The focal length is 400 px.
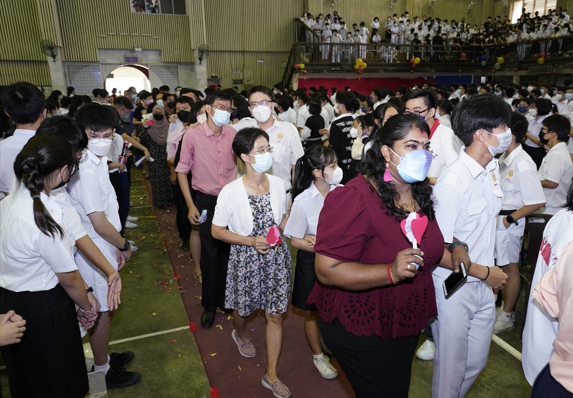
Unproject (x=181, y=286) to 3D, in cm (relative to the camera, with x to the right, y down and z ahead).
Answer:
(-111, 93, 425)

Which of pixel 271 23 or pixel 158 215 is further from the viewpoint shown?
pixel 271 23

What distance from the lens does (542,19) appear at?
1733 centimetres

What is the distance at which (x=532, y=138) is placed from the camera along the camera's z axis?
6.35m

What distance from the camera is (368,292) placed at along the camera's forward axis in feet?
5.54

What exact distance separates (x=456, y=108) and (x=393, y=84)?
1783cm

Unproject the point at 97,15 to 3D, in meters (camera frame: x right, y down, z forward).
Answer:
(-7.39, -7.19, 15.62)

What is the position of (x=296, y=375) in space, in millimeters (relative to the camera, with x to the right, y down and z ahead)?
(70, 1282, 2896)

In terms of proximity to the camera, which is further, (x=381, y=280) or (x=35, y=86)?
(x=35, y=86)

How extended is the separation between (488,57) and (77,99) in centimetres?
1846

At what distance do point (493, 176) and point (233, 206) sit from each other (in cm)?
157

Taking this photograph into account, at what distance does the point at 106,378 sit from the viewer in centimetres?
278

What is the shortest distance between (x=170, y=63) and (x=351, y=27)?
8.87 m

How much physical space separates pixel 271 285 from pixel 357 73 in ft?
53.9

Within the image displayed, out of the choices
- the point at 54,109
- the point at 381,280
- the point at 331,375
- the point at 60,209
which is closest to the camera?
the point at 381,280

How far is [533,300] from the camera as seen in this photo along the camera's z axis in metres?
1.66

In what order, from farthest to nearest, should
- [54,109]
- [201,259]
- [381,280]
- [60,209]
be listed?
[54,109] > [201,259] > [60,209] > [381,280]

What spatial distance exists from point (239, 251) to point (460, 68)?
19.3 meters

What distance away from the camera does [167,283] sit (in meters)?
4.33

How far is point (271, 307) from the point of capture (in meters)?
2.67

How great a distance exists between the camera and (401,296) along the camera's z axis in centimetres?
169

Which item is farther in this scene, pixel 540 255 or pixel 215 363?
pixel 215 363

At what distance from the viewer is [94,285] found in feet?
8.20
